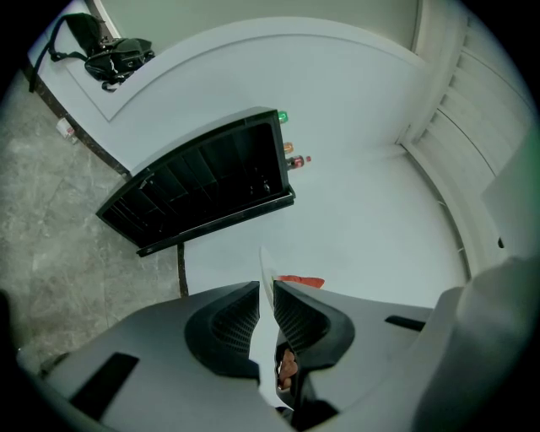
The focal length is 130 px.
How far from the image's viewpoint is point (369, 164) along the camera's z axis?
1.06 metres

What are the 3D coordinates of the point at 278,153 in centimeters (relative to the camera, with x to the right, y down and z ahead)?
(3.5, -25.9, 48.1)

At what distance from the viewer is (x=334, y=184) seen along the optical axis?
3.415ft

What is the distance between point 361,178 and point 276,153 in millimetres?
1004

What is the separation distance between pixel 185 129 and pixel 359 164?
147.1 centimetres

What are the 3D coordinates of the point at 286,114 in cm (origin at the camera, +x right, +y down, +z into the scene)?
(8.9, -56.5, 58.4)

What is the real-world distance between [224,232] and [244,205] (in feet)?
1.65

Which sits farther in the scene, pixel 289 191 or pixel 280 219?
pixel 280 219

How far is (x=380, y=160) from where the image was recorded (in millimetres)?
1073

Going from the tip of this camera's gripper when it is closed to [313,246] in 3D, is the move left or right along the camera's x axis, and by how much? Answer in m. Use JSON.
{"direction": "right", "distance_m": 0.305}

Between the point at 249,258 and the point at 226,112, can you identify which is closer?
the point at 226,112

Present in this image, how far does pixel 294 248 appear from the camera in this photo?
0.90 m

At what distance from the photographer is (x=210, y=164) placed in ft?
2.27

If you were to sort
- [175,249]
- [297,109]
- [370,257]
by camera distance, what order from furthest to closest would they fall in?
[175,249], [370,257], [297,109]

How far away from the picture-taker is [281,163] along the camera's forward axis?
519mm

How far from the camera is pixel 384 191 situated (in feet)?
3.13

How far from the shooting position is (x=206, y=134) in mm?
359

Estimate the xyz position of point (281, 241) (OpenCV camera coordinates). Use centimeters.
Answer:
(8.3, 18.1, 93.0)

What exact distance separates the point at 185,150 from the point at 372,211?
4.260ft

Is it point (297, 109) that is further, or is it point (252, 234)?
point (252, 234)

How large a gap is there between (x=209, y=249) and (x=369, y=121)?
68.95 inches

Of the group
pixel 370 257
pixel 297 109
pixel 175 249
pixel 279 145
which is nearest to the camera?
pixel 279 145

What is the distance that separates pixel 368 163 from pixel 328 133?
64.0 centimetres

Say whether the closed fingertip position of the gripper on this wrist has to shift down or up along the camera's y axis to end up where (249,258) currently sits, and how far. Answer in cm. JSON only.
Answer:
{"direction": "down", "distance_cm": 25.4}

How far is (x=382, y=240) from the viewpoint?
81.8cm

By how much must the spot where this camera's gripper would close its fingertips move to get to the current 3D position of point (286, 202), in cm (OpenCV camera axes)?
(7.4, -13.0, 51.9)

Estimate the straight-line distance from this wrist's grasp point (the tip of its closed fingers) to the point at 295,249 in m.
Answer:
0.82
